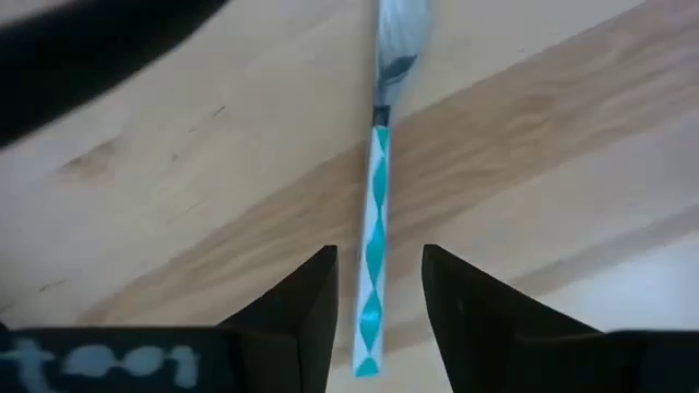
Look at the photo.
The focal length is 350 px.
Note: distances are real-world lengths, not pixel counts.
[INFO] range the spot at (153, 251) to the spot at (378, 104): 12 cm.
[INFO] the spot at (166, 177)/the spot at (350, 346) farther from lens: The spot at (350, 346).
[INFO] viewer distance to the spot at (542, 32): 13 cm.
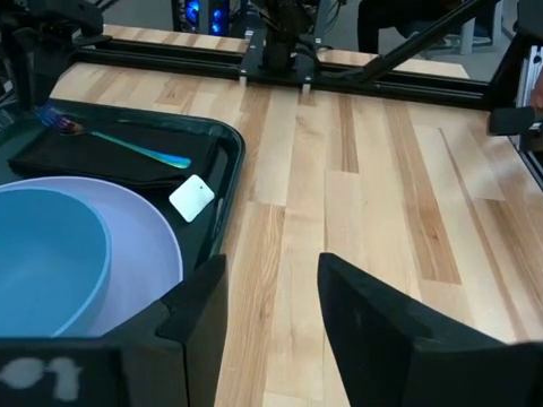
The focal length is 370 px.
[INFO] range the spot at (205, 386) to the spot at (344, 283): 4 cm.
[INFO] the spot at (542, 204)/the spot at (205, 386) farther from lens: The spot at (542, 204).
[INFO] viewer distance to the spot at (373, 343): 7 cm.
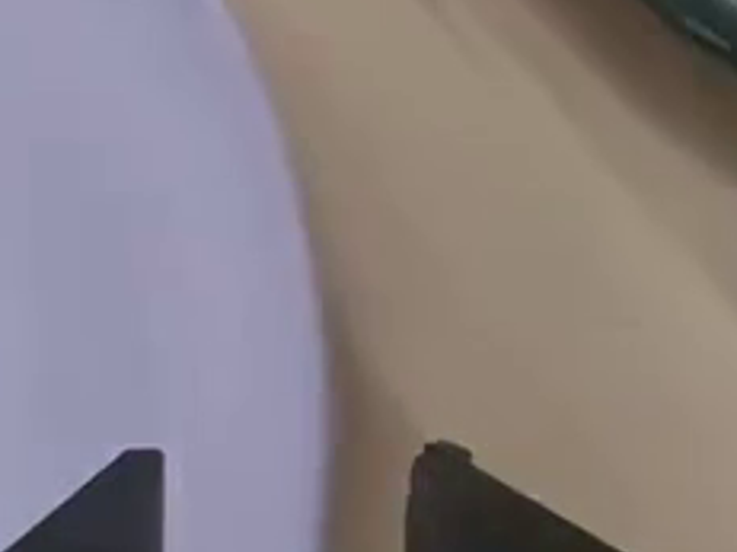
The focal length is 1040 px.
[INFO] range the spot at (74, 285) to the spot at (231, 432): 4 cm.
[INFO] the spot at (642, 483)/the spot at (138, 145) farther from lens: The spot at (138, 145).
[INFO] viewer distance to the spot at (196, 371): 16 cm.
